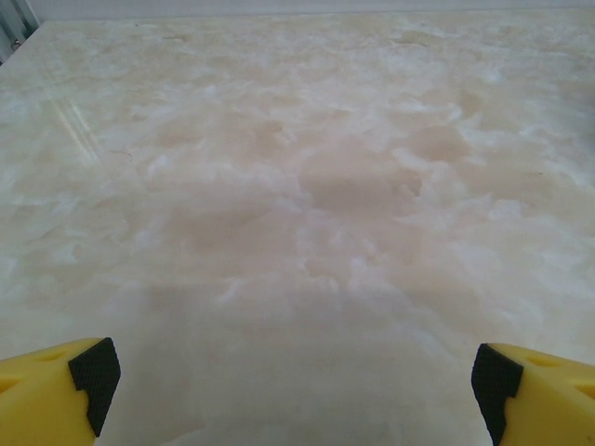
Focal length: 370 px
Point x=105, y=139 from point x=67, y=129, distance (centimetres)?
roughly 3.5cm
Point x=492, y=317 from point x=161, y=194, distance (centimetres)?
roughly 18.3cm
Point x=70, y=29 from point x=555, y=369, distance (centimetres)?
roughly 45.4cm
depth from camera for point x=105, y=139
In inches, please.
It's roughly 9.8in from the lens.
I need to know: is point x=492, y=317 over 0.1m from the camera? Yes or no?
Yes
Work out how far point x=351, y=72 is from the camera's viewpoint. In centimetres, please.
Looks like 28.9cm.
